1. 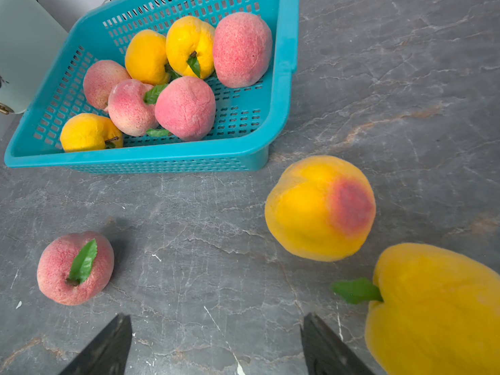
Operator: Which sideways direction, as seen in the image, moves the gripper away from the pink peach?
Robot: right
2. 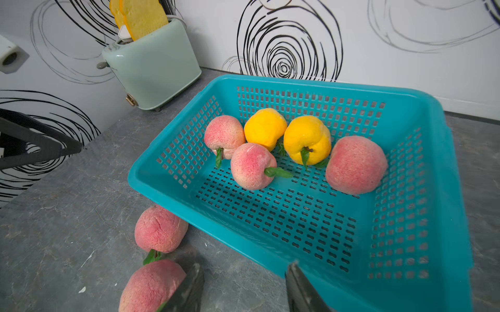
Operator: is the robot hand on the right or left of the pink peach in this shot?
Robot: left
